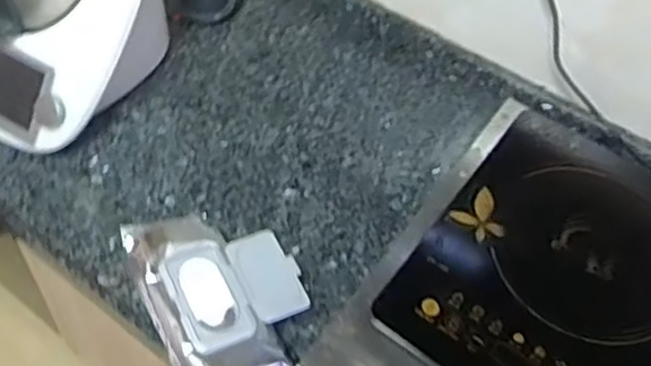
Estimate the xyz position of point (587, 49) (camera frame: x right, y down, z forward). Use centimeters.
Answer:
(30.3, -15.8, 89.3)

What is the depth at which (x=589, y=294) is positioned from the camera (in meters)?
0.75

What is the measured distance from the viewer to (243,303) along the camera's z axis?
741 millimetres

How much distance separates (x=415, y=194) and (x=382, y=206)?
46 mm

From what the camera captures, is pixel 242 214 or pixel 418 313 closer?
pixel 418 313

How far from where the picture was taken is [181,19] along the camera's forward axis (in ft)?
3.44

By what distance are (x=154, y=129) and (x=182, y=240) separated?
0.749 feet

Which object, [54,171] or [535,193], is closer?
[535,193]

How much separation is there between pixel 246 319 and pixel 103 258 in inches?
8.46

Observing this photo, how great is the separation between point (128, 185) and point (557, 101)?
1.868 feet

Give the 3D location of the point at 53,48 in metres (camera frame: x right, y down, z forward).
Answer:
(-0.339, -0.170, 0.830)

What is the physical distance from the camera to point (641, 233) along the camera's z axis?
784 mm

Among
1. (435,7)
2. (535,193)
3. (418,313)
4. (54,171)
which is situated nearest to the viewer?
(418,313)

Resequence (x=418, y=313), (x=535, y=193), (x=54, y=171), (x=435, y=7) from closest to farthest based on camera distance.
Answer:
(x=418, y=313)
(x=535, y=193)
(x=54, y=171)
(x=435, y=7)

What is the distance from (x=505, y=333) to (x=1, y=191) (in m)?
0.62

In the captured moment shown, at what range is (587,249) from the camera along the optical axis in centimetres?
77.0

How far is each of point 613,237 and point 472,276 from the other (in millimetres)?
157

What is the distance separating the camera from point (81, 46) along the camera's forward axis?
83.1 centimetres

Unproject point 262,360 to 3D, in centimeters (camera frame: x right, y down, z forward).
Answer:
(-6.5, 18.4, 71.4)

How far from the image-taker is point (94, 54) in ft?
2.73

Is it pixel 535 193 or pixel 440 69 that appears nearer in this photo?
pixel 535 193

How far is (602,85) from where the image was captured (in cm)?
92.7

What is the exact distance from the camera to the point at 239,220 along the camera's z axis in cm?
87.9
